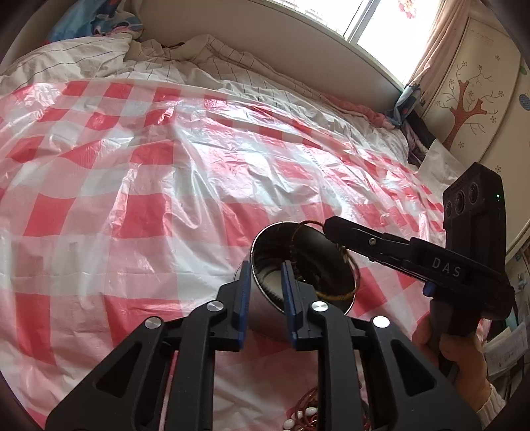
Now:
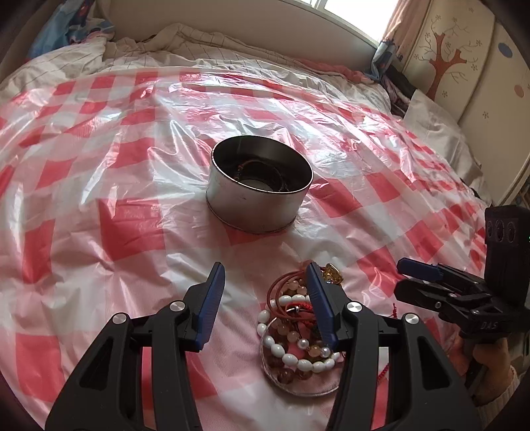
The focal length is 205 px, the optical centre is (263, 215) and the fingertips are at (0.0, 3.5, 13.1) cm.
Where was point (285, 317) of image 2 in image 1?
[310, 428]
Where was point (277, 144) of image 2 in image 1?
[321, 235]
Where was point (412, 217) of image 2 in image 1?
[424, 302]
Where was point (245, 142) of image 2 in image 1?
[284, 230]
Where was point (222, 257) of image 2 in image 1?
[251, 369]
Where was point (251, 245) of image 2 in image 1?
[280, 355]
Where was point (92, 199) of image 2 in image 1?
[95, 293]
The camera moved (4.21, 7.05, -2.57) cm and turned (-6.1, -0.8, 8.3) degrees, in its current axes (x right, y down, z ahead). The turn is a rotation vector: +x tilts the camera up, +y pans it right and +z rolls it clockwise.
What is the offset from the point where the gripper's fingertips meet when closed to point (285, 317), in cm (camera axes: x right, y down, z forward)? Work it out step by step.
In image 1: (310, 428)
Lens distortion: too large to triangulate
Estimated depth ≈ 12.3 cm
Right of the camera ≈ 1.5 cm
Down from the camera ≈ 6.7 cm
Offset = (right, down, depth) - fingertips = (1.5, 6.7, 12.3) - (0.0, 3.5, 13.1) = (1.5, 3.2, -0.8) cm
Is that point where the fingertips would close? no
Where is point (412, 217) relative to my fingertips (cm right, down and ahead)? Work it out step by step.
In image 1: (424, 302)
Lens distortion: too large to triangulate
Estimated depth ≈ 24.8 cm
Right of the camera ≈ 22.4 cm
Down from the camera ≈ 0.2 cm
Offset = (right, down, depth) - fingertips = (22.4, 0.2, 24.8) - (0.0, 3.5, 13.1) = (22.4, -3.3, 11.7) cm
Is that point where the fingertips would close? no
